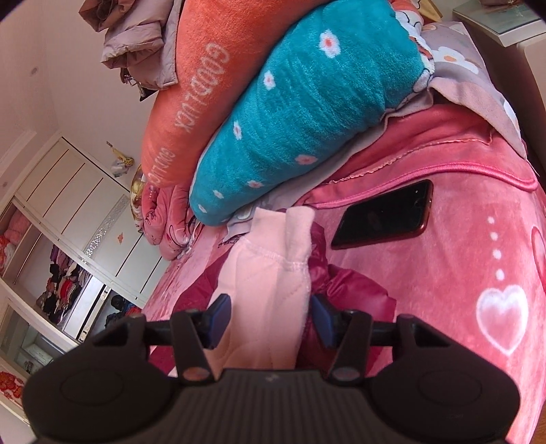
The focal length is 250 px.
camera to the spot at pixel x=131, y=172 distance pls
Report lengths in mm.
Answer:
approximately 2038mm
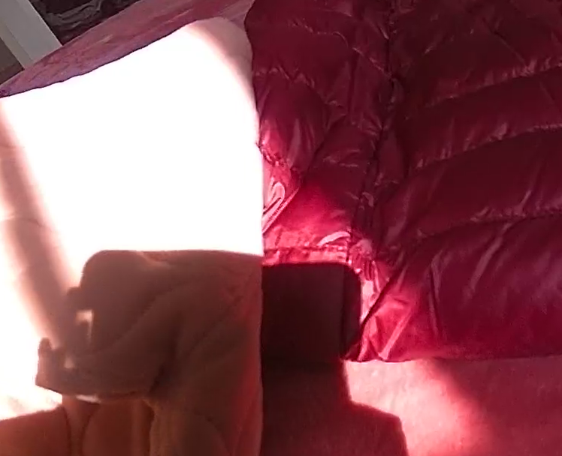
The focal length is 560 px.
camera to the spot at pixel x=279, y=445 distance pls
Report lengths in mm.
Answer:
approximately 208mm
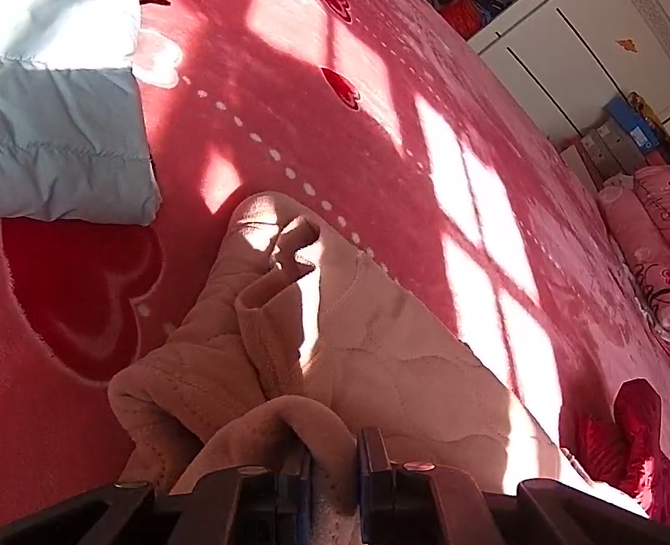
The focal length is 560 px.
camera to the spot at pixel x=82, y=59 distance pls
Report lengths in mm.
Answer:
approximately 225mm
